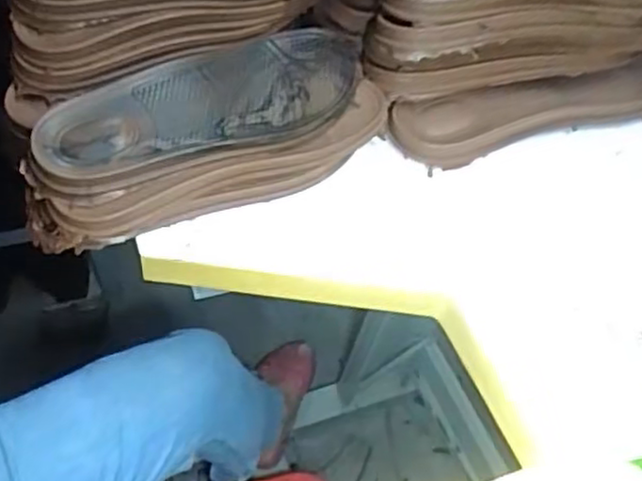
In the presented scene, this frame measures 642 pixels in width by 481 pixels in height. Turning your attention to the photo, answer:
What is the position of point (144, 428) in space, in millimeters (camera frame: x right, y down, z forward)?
(-159, 167, 596)

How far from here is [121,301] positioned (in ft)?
4.127

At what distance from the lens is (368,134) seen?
0.562 m

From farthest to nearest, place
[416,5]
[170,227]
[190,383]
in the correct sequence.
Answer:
[190,383]
[416,5]
[170,227]

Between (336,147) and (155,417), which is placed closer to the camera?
(336,147)

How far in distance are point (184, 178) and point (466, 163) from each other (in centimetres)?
23.6

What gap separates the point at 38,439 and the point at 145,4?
1.249 ft

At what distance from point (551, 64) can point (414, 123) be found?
0.124 m

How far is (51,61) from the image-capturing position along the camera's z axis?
507 millimetres

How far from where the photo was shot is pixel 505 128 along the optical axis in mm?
584

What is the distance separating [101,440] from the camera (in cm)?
57.6

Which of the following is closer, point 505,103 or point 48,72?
point 48,72

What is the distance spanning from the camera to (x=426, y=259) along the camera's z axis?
58.0 cm

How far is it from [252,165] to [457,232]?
7.15 inches

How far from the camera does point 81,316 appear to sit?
3.764 feet

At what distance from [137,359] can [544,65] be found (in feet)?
1.498

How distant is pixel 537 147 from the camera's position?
0.596 metres

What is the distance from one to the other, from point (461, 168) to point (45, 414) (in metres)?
0.417

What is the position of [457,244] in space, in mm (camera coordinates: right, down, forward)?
(108, 2, 580)

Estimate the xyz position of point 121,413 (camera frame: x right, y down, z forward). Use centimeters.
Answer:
(-18.1, 15.6, 59.9)

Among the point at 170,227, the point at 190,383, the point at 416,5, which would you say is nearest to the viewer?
the point at 170,227

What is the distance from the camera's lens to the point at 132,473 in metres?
0.594
